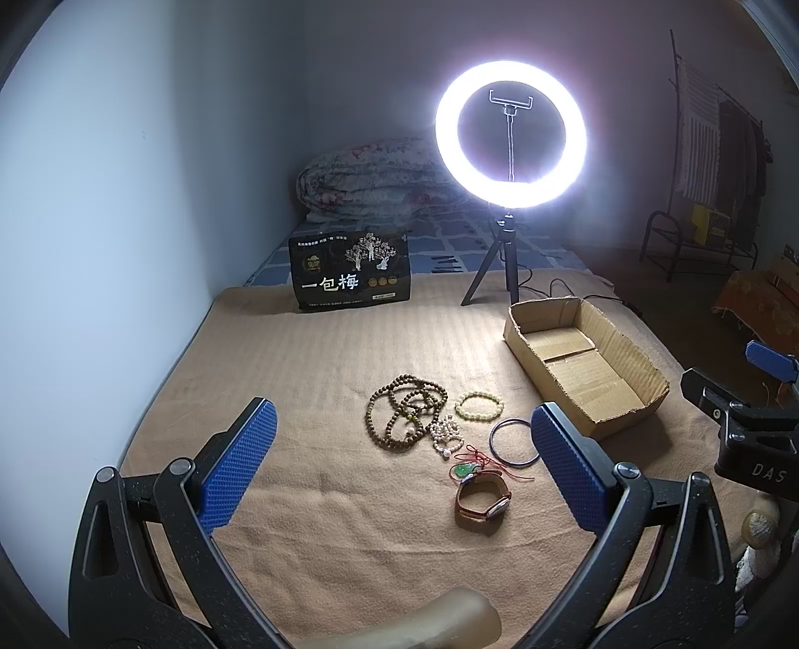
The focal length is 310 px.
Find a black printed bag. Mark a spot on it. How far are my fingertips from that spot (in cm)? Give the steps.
Where the fingertips would meet: pixel (399, 394), depth ~ 13.1 cm
Black printed bag: pixel (350, 272), depth ~ 59.3 cm
Ahead = object depth - fingertip depth = 59.3 - 13.1 = 46.2 cm
Right of the fingertips ~ -9.7 cm
Down from the fingertips ~ -11.7 cm
Total distance = sqrt(ahead**2 + right**2 + down**2) = sqrt(46.2**2 + (-9.7)**2 + (-11.7)**2) = 48.6 cm
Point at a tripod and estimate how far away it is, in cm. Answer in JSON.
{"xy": [507, 241], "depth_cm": 52.6}
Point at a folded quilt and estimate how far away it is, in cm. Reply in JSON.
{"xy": [375, 175], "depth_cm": 114.0}
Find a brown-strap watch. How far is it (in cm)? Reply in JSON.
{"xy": [483, 499], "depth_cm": 27.8}
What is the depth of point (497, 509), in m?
0.25
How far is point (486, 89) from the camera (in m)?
0.38
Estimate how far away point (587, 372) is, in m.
0.42
